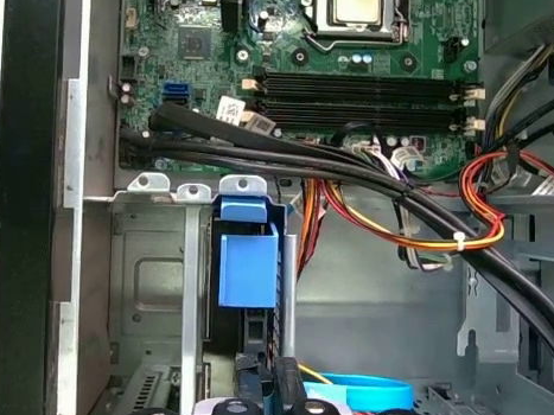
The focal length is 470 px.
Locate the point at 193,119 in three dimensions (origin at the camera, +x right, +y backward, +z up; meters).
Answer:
(-0.044, -0.242, 0.046)

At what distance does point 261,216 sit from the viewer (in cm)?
17.0

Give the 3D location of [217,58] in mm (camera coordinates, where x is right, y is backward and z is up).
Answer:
(-40, -309, 100)

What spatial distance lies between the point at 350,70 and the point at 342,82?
13 millimetres

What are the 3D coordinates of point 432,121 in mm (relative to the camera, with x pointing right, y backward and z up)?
(104, -322, 58)

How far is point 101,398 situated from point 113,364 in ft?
0.103

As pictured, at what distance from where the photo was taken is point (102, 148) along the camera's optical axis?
10.22 inches

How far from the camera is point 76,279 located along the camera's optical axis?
0.512 feet

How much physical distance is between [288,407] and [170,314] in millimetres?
215

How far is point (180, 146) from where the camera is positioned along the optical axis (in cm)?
24.8

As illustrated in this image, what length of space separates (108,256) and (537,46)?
322 millimetres

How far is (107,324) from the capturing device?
11.76 inches

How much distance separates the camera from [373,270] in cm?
33.9

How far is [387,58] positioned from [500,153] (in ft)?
0.315

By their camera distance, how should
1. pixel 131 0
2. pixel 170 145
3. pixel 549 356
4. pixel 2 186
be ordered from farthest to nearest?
1. pixel 549 356
2. pixel 131 0
3. pixel 170 145
4. pixel 2 186

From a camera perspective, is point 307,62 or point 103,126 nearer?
point 103,126

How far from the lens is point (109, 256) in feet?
1.009

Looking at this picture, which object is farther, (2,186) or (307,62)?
(307,62)

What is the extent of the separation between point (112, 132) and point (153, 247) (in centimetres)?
8.2

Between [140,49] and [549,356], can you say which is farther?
[549,356]

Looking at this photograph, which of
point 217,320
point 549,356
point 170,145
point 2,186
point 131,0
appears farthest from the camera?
point 549,356

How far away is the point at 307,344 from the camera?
332mm

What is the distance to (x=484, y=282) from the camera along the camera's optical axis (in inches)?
11.27
